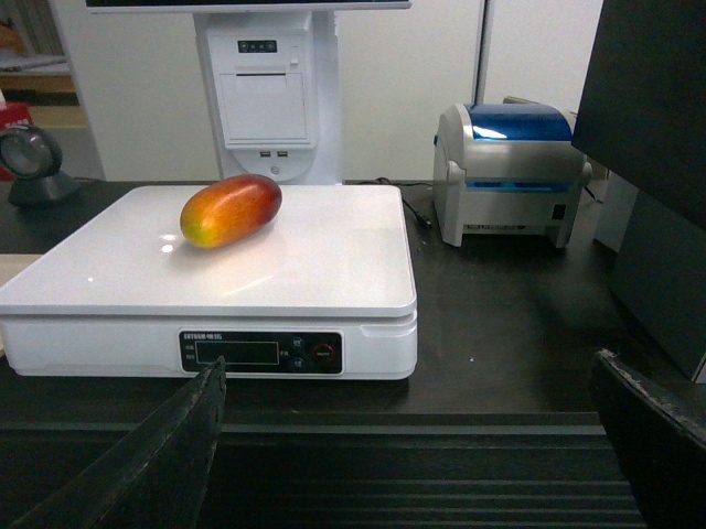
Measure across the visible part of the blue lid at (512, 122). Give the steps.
Actual size ≈ 12.1 cm
Edges: (471, 122), (566, 122)
Apparent size = 566 − 471 = 95 px
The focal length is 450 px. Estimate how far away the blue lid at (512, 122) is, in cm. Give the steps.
Distance from the camera = focal length × actual size / apparent size = 450 × 12.1 / 95 = 57.3 cm
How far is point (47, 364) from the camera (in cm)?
38.6
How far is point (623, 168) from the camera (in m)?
0.42
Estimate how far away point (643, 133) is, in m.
0.37
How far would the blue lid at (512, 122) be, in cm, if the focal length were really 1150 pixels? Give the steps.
Distance from the camera = focal length × actual size / apparent size = 1150 × 12.1 / 95 = 146.5 cm
